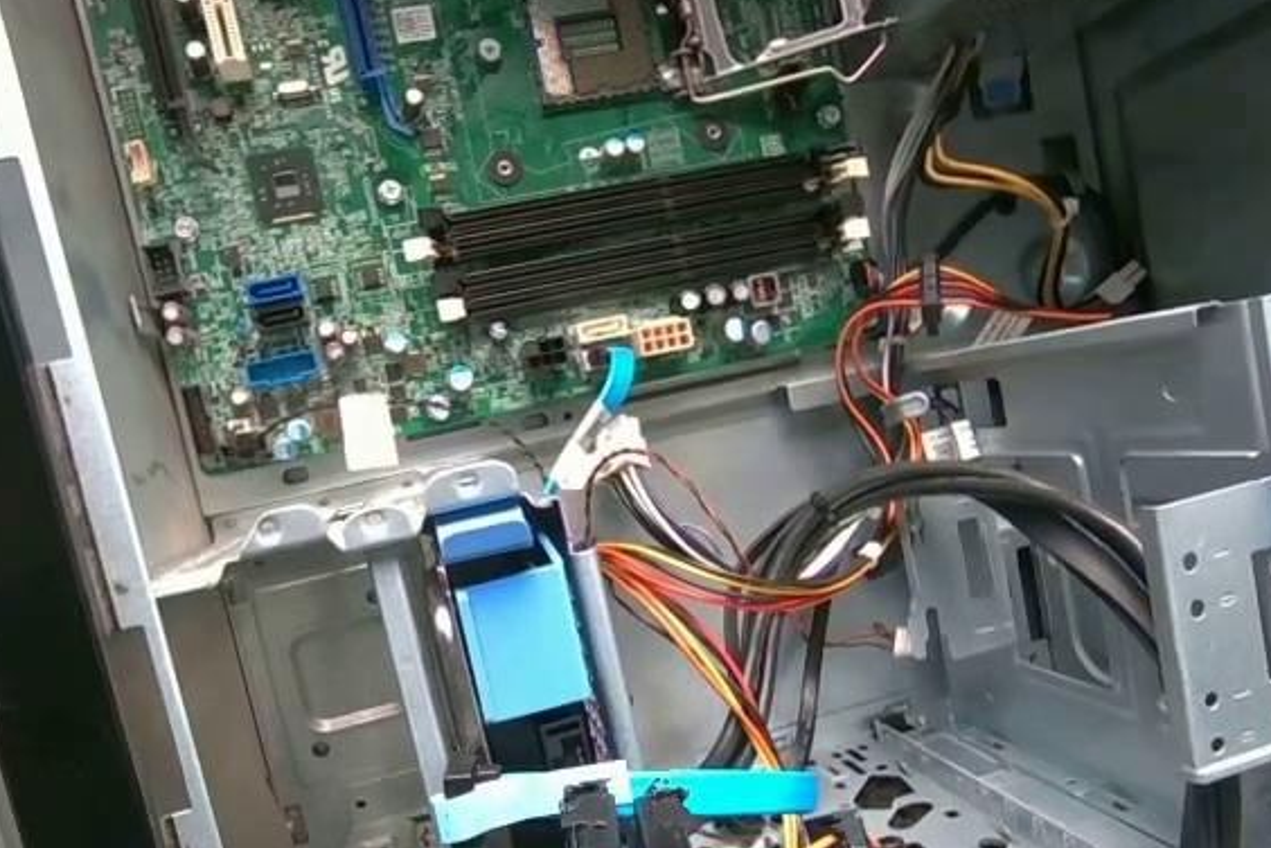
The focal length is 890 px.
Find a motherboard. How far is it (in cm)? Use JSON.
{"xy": [429, 174], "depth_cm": 30.2}
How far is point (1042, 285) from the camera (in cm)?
31.6
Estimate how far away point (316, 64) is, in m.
0.295
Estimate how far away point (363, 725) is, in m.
0.322
